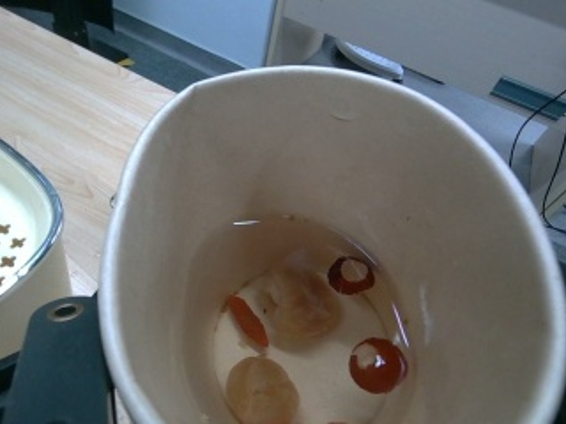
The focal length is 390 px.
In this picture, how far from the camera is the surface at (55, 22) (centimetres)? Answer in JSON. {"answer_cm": 141.9}
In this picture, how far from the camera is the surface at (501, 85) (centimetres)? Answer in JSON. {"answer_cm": 119.7}
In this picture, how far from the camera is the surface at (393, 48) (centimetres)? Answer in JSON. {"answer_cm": 128.6}
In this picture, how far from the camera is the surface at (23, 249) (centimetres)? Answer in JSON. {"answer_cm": 17.7}
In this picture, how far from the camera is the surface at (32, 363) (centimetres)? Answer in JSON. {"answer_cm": 5.5}
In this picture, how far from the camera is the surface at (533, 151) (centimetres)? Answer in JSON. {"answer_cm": 169.2}
